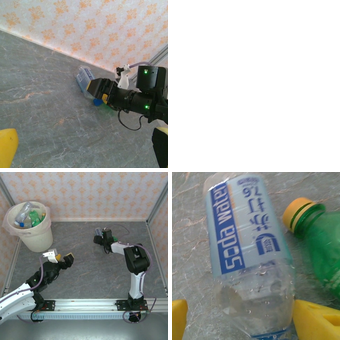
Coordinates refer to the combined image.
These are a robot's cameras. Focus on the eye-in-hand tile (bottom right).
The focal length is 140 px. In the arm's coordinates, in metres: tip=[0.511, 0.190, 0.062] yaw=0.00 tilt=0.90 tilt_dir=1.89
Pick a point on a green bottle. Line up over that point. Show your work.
Green bottle: at (326, 249)
Spot straight below the gripper: (240, 306)
Offset right in the picture ≈ 0.058 m
Offset up in the picture ≈ 0.033 m
Picture right, in the arm's axes = (cos(yaw), sin(yaw)) = (cos(0.00), sin(0.00)) = (1.000, 0.000)
Picture up, in the arm's axes = (-sin(yaw), cos(yaw)) = (0.000, 1.000)
Move = offset right × picture right + offset up × picture up = 0.058 × (1.000, 0.000) + 0.033 × (0.000, 1.000) = (0.058, 0.033) m
Target = tip + move = (0.511, 0.190) + (0.058, 0.033) = (0.569, 0.223) m
Distance to move = √(0.058² + 0.033²) = 0.067 m
Lined up before moving (within 0.02 m)? 0.067 ≥ 0.02, so no
